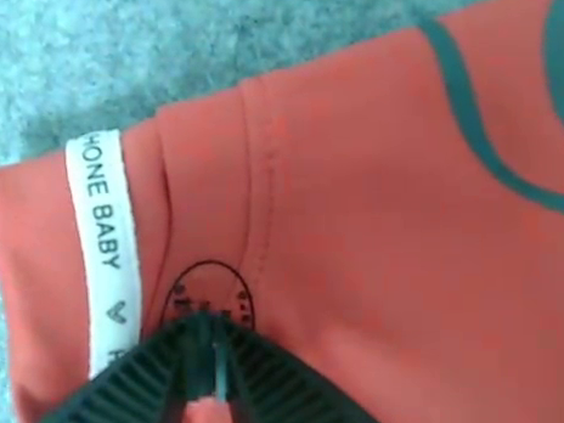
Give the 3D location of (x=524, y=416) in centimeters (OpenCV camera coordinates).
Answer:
(5.3, 4.5, 12.2)

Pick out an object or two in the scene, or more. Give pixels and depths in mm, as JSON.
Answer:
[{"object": "white label", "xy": [106, 251], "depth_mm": 111}]

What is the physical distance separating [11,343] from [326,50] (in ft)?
0.303

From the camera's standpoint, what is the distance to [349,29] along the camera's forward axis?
0.116 m

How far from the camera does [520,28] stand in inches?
4.31

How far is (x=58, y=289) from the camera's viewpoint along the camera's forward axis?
4.46 inches

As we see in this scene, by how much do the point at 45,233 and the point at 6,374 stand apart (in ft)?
0.137

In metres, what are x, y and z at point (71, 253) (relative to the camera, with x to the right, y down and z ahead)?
(-0.044, 0.009, 0.112)

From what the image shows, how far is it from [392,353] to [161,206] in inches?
2.29

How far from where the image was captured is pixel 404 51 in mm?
110

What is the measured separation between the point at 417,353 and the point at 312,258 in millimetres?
31

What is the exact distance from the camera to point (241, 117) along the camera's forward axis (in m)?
0.110

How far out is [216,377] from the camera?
0.380ft

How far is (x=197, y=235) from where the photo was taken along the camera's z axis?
0.114 m

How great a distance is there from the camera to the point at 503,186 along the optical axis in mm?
115
